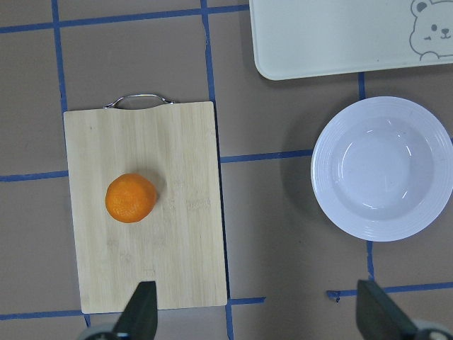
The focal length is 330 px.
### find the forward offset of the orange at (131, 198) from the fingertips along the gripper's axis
11.9 inches or so.

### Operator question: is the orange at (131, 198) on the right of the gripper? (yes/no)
no

